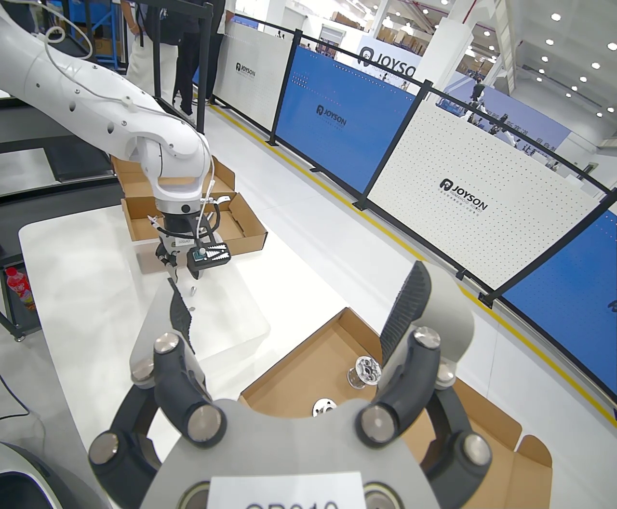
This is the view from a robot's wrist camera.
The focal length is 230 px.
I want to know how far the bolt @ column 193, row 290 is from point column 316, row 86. Approx. 236.1 centimetres.
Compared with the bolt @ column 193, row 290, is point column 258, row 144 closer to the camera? No.
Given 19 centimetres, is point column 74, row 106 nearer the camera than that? No.
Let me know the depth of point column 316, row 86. Approx. 212.9 centimetres.
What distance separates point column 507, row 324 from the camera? Approx. 169.2 centimetres.
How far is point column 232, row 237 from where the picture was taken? Approx. 68.6 centimetres.
